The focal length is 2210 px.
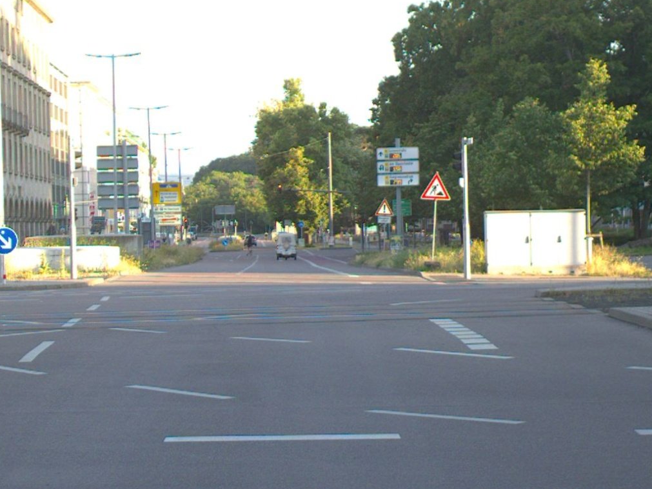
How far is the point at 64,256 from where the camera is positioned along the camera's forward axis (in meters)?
58.5

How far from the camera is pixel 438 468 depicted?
1229cm

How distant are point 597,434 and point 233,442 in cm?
230

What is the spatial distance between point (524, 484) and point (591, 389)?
5276 millimetres

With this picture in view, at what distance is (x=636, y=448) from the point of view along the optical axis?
13261mm

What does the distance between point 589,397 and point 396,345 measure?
5.30 m

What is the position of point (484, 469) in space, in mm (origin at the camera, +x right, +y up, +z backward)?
(882, -1241, -12349)

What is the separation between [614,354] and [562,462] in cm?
717

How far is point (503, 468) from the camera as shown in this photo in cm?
1237

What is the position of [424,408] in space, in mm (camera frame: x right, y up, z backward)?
(692, -1148, -15610)

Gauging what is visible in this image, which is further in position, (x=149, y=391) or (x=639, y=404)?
(x=149, y=391)

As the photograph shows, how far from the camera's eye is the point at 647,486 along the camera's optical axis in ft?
38.0

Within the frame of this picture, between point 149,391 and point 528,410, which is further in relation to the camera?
point 149,391

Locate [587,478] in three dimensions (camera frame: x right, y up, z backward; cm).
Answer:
(140, -125, -1193)

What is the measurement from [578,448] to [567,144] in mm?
60536

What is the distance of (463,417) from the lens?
1507 centimetres

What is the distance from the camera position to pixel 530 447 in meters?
13.4

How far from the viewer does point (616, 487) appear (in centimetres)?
1140

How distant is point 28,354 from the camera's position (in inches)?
832

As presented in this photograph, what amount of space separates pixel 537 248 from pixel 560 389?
43882 millimetres
